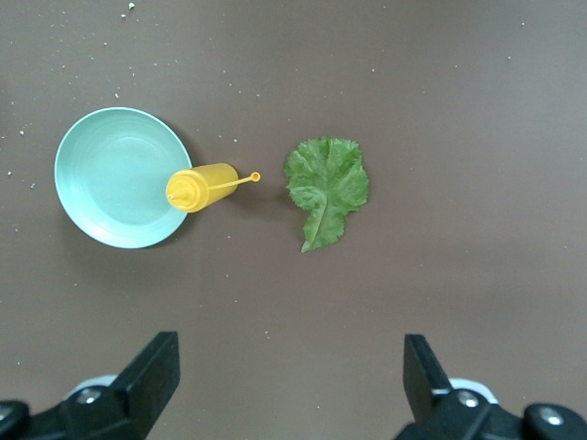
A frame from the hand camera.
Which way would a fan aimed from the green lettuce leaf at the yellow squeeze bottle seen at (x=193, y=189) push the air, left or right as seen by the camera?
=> left
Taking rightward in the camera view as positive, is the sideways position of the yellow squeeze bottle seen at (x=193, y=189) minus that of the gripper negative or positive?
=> negative
